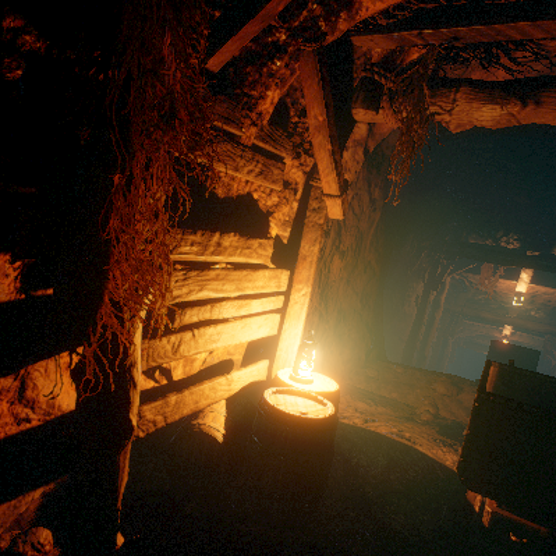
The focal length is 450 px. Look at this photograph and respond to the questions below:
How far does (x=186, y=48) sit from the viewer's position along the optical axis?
2069 millimetres

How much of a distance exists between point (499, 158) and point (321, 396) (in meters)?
7.34

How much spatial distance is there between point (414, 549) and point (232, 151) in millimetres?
3654

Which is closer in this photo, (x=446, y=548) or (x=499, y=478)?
(x=499, y=478)

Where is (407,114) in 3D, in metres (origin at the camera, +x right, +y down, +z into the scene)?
(1.08, -1.40, 4.07)

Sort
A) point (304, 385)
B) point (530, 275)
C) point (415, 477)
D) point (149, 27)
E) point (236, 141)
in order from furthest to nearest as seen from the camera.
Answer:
1. point (530, 275)
2. point (415, 477)
3. point (304, 385)
4. point (236, 141)
5. point (149, 27)

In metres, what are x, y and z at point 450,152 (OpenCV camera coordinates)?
(3.40, -2.51, 9.63)

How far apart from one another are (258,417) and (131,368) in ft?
5.00

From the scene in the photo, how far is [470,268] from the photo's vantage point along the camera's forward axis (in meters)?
14.9

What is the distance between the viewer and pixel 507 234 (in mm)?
12426

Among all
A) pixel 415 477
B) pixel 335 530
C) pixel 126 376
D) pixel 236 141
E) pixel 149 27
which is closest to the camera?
pixel 149 27

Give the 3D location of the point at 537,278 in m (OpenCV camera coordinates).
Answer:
(7.44, 0.03, 14.20)

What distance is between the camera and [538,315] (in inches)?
718

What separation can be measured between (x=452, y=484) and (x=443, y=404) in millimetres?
2485

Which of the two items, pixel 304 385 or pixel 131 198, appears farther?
pixel 304 385

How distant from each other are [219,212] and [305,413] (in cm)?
178

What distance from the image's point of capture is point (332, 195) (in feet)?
14.8

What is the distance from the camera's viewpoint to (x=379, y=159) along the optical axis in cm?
741

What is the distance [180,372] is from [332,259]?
140 inches

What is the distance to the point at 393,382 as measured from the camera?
7.83 meters

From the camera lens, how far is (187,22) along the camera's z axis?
2030 millimetres

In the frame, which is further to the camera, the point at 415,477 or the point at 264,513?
the point at 415,477

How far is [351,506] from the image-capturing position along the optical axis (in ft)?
14.3
